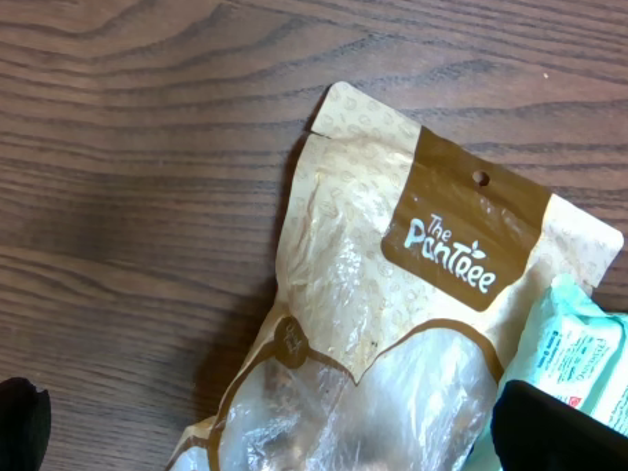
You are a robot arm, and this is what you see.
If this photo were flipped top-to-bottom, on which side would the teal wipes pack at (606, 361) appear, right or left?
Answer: right
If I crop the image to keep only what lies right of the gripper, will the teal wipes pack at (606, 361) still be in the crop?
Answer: yes
